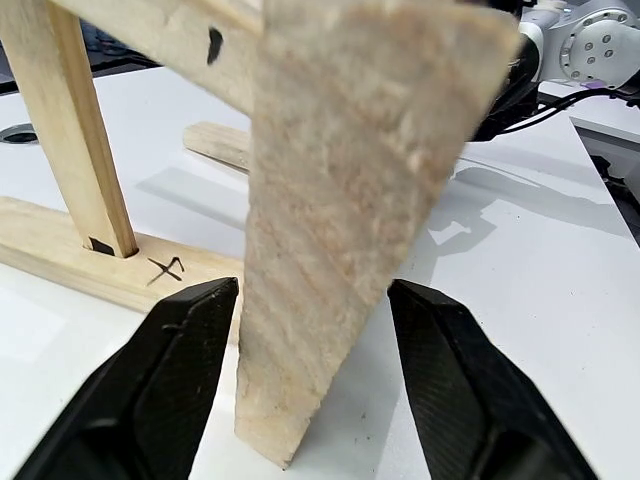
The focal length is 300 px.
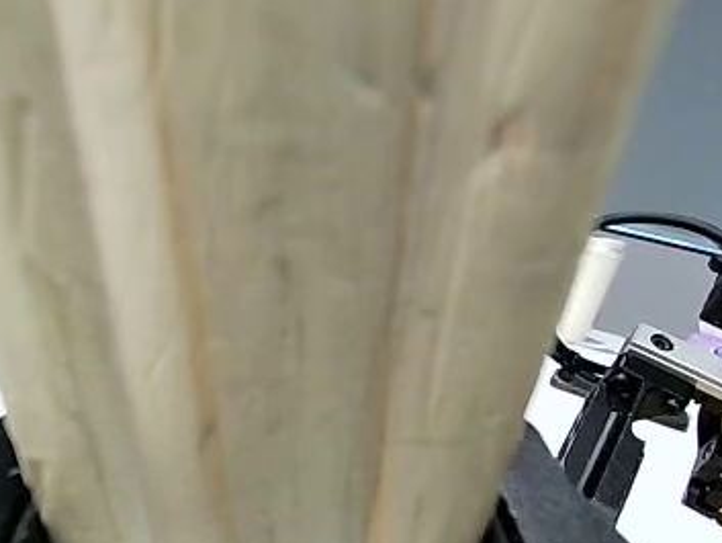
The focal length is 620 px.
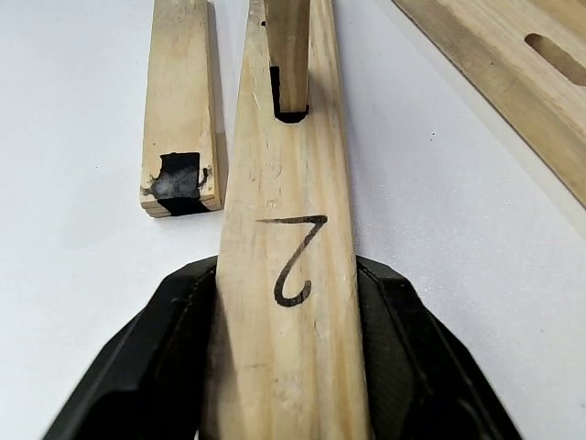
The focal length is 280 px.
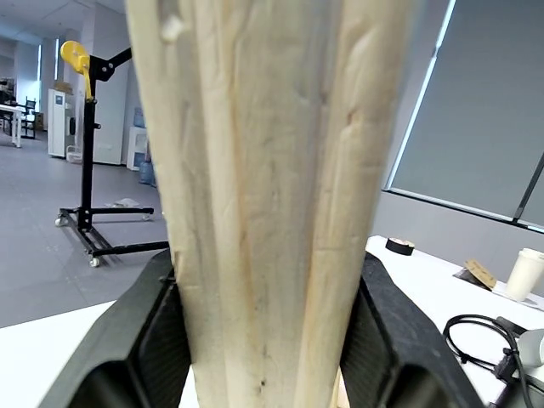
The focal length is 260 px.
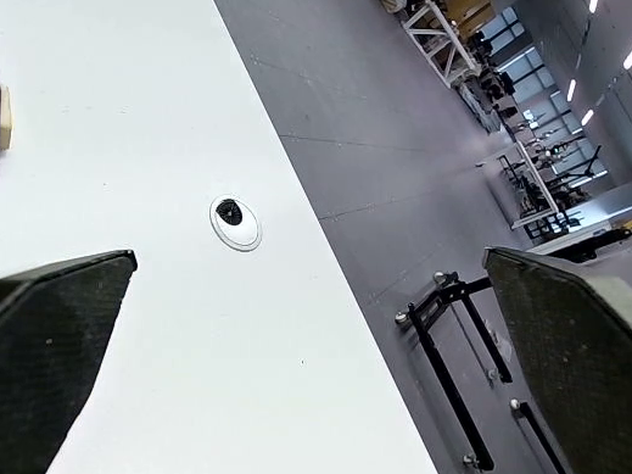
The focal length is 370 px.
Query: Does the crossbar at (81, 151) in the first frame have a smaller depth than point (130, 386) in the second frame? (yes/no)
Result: No.
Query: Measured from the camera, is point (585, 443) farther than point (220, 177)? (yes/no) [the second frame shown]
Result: Yes.
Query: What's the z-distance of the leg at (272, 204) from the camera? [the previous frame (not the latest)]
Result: 2.1 inches.
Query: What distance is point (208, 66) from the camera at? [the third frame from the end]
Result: 5.0 inches.
